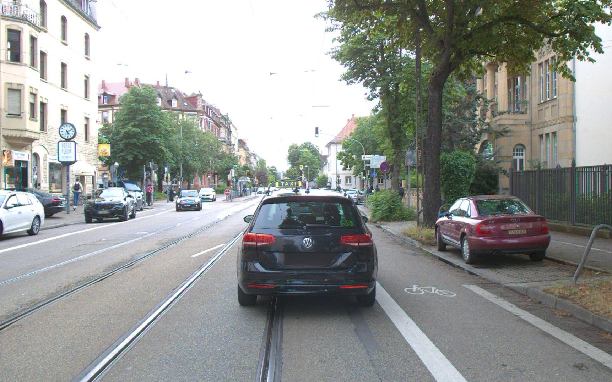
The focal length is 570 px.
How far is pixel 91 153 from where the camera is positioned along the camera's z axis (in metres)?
50.1

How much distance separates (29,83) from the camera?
3573 cm

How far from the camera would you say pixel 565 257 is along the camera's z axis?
39.5ft

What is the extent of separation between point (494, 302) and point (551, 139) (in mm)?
26936

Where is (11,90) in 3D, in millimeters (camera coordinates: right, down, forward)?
(-17926, -5832, 34893)

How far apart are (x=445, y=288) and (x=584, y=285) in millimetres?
2004

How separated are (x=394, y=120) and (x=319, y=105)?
2689 centimetres

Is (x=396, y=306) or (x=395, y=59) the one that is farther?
(x=395, y=59)

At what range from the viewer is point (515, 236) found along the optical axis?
11.8 metres

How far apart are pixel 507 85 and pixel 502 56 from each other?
21195 millimetres

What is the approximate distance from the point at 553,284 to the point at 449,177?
70.6 ft

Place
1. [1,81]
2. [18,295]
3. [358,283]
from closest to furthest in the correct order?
[358,283] → [18,295] → [1,81]

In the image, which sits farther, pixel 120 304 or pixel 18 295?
pixel 18 295

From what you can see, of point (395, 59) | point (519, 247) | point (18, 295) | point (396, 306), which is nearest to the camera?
point (396, 306)

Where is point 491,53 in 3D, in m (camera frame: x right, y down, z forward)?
(6.85, -4.87, 21.13)

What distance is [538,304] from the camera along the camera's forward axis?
7.90m

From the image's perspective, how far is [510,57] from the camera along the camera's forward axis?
18.5m

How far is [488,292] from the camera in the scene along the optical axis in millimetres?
8897

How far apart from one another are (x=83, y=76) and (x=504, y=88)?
111 feet

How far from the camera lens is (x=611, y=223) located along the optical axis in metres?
8.87

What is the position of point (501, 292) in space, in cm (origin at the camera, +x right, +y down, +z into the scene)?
(302, 150, 889)

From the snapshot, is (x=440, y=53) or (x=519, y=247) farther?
(x=440, y=53)

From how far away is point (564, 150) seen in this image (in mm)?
30589
